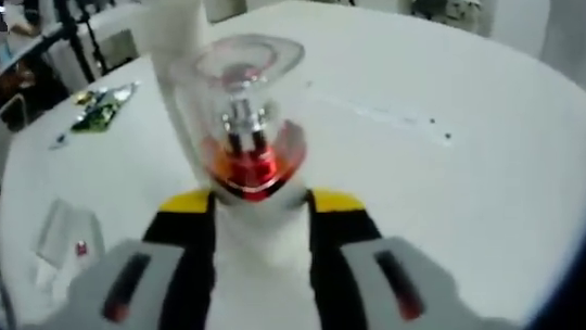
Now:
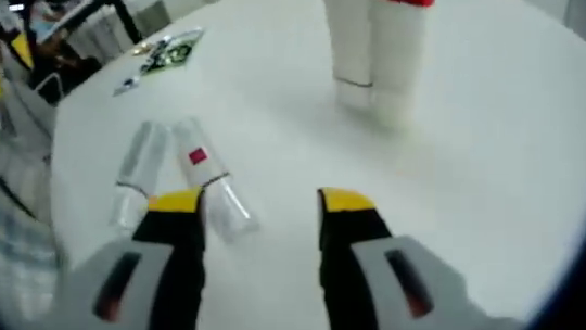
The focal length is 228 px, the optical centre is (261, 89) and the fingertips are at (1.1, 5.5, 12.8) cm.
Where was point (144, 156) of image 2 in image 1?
[52, 234]
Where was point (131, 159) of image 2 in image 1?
[44, 233]
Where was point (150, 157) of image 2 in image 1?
[57, 235]
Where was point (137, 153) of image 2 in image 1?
[47, 230]
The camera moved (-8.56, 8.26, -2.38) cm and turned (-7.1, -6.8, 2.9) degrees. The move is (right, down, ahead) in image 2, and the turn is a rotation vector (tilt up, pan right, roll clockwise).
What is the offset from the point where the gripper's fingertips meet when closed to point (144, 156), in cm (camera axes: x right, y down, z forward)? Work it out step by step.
In image 1: (52, 234)
Lens distortion: too large to triangulate
Depth: about 18.8 cm
Right of the camera: about -11.0 cm
Down from the camera: about 6.4 cm
Offset = (right, down, depth) - fingertips = (-11.0, 6.4, 18.8) - (1.1, 5.5, 12.8) = (-12.1, 0.9, 6.0) cm
Between the fingers? no
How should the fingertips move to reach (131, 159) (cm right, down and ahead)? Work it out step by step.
In image 1: (44, 233)
Lens distortion: too large to triangulate
Depth: about 18.4 cm
Right of the camera: about -12.4 cm
Down from the camera: about 6.6 cm
Offset = (right, down, depth) - fingertips = (-12.4, 6.6, 18.4) - (1.1, 5.5, 12.8) = (-13.5, 1.1, 5.6) cm
Between the fingers? no
